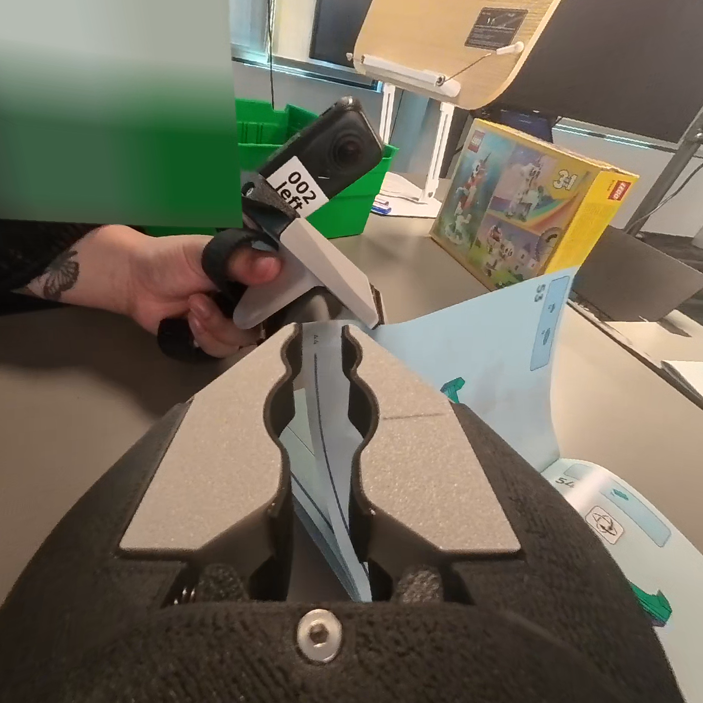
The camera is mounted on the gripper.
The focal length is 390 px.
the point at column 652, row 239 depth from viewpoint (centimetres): 405.3
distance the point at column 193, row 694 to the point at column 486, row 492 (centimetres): 5.5
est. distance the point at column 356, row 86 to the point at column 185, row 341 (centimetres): 292.8
